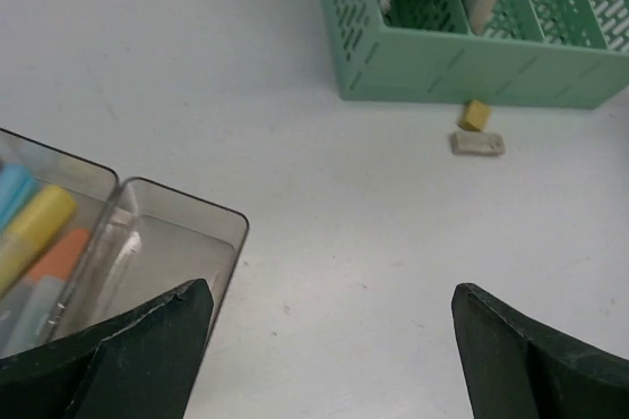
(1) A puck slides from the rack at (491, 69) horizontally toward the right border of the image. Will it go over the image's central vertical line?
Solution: No
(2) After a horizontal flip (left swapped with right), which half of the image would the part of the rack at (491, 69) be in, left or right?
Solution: Left
